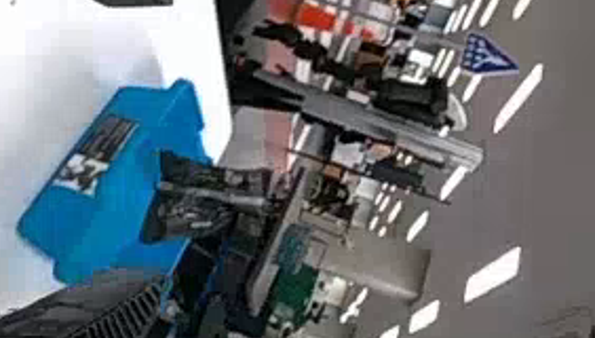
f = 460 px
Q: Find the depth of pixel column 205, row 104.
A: 788 mm
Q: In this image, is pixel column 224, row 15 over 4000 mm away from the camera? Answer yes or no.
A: no
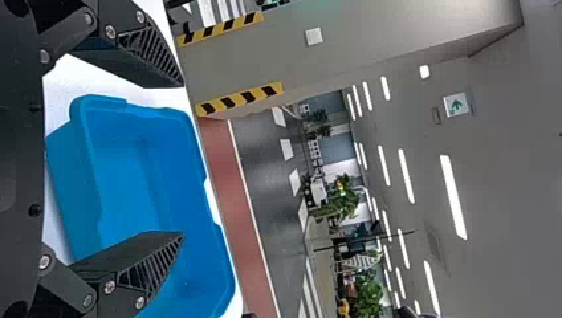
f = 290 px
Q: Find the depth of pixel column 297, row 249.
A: 5811 mm
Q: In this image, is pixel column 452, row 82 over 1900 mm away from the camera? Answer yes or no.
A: yes
